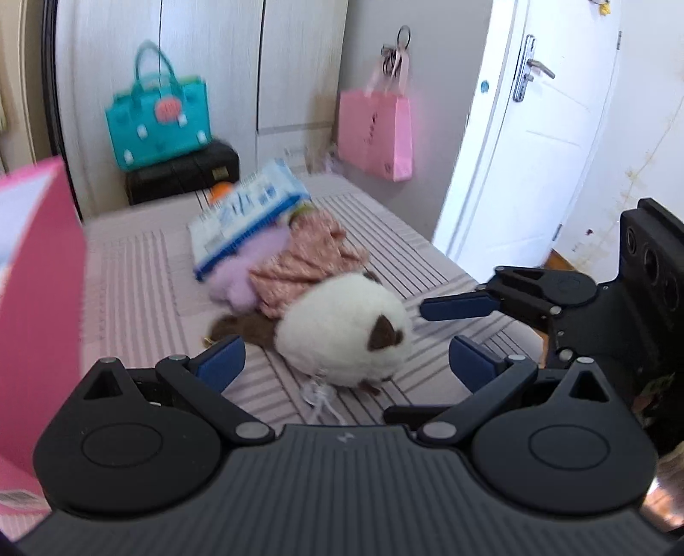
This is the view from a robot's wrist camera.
> What is the depth value of the surface at <528, 128> in centimeters?
83.4 cm
> Estimate how far from the lens the surface at <163, 101> is. In centimeters, please.
65.9 cm
> Check: the surface at <223, 263> nearer than 50 cm to camera?
yes
